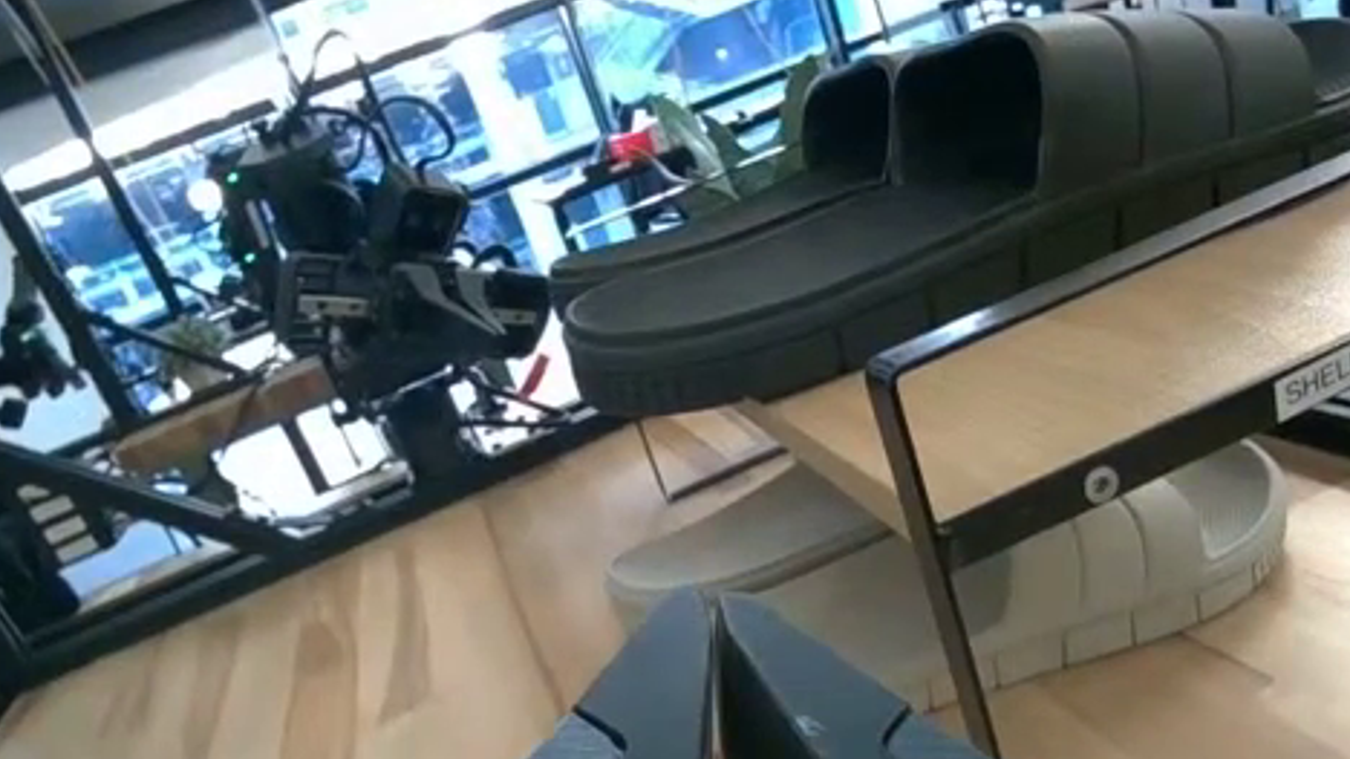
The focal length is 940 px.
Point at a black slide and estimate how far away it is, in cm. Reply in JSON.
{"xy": [1091, 125], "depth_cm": 25.2}
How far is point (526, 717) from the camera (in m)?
0.42
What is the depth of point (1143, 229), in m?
0.26
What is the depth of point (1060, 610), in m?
0.34
